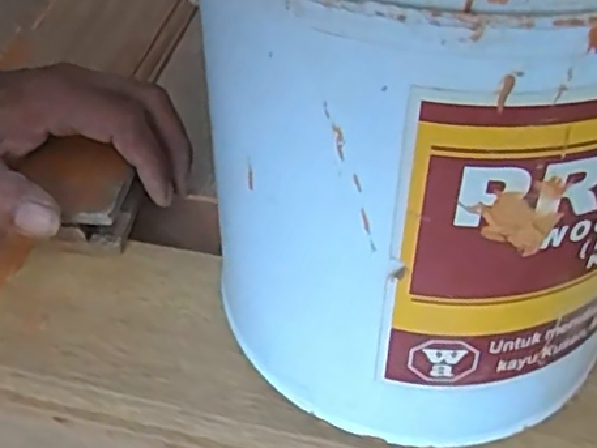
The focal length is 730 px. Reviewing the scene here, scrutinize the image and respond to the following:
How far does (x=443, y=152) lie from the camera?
0.645 ft

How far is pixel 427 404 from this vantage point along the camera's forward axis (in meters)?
0.280

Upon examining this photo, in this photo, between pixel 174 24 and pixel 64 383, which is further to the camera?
pixel 174 24

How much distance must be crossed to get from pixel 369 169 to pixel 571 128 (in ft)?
0.179

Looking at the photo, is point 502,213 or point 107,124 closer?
point 502,213

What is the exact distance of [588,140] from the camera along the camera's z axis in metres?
0.197

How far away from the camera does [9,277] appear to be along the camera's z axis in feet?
1.195

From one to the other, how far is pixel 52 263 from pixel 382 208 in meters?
0.213

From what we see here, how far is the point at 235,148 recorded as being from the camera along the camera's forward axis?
9.80 inches

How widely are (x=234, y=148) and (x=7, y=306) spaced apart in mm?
169

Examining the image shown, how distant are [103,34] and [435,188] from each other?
40.3cm

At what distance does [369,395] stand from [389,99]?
0.433ft

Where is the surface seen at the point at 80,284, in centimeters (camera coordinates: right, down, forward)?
(-10.8, 2.9, 36.3)

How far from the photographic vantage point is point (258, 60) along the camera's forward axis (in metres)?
0.208

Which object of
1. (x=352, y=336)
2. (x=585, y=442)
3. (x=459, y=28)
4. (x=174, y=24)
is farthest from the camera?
(x=174, y=24)

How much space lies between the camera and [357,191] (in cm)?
21.6

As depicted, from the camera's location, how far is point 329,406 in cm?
29.8

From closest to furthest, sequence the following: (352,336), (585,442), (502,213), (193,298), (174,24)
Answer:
1. (502,213)
2. (352,336)
3. (585,442)
4. (193,298)
5. (174,24)

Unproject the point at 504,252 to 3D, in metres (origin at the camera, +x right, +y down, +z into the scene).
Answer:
(0.061, 0.008, 0.224)

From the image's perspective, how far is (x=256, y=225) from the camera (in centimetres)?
26.3

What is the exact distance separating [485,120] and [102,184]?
233 millimetres

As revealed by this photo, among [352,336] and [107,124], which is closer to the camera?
[352,336]

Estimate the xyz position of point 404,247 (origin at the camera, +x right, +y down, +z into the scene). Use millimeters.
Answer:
(32, 6, 225)
